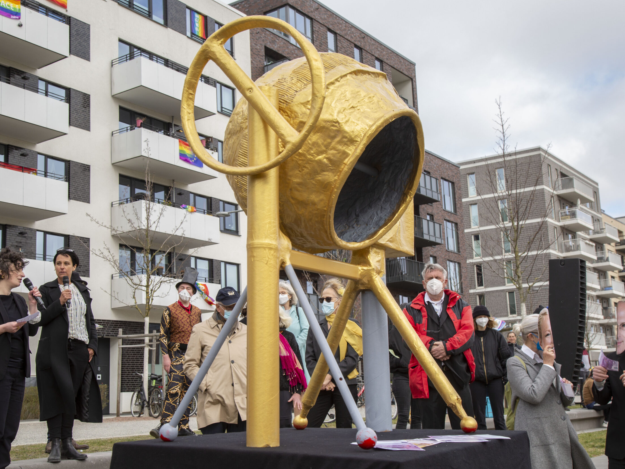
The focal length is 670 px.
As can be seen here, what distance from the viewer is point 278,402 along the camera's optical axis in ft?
10.8

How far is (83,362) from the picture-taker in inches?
246

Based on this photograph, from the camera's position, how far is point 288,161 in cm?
360

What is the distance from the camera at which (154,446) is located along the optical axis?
3.51m

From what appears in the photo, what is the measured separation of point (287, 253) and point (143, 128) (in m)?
22.9

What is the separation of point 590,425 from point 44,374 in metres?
10.6

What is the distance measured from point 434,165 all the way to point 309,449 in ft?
135

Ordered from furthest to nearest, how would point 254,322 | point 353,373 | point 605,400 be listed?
point 353,373
point 605,400
point 254,322

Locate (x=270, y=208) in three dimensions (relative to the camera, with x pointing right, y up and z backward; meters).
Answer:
(-0.22, 0.14, -3.49)

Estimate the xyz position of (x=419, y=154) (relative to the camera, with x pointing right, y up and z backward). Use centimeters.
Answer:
(66, 50, -416)

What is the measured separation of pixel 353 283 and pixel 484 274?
184ft

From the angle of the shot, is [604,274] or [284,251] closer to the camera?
[284,251]

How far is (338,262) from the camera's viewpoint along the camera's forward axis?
3.86 metres

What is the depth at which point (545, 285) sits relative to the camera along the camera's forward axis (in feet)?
163

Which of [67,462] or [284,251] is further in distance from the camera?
[67,462]

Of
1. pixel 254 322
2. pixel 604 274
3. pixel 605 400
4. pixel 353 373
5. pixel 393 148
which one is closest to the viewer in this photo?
pixel 254 322

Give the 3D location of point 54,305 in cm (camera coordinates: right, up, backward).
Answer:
(-233, -64, -605)

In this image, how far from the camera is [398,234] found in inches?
173

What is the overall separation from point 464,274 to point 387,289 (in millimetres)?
41557

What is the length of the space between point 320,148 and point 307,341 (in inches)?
156

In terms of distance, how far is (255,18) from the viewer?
144 inches

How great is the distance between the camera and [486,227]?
186 ft

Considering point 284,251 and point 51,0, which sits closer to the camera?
point 284,251
